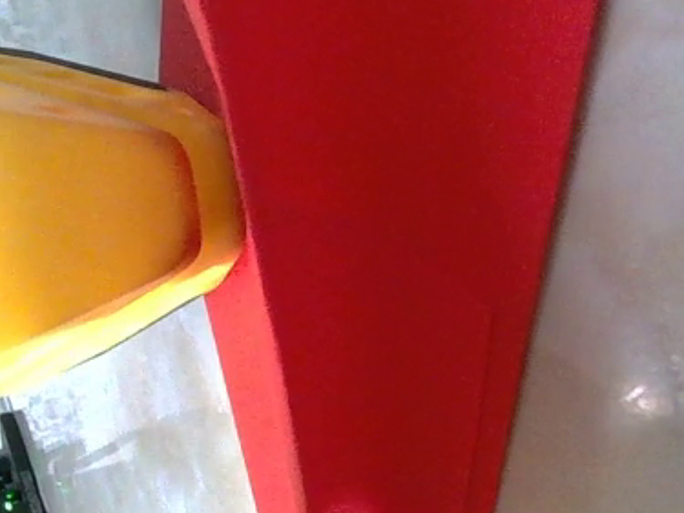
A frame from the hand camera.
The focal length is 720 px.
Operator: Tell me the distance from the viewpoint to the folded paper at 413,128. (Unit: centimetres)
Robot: approximately 6.8 cm
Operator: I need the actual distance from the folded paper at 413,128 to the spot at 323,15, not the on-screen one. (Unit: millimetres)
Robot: approximately 13 mm
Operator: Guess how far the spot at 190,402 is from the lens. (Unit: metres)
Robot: approximately 0.158 m
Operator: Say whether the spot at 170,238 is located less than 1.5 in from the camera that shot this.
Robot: no
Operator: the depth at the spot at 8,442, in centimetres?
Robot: approximately 48.3 cm
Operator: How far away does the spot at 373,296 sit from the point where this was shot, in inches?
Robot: approximately 2.9 in
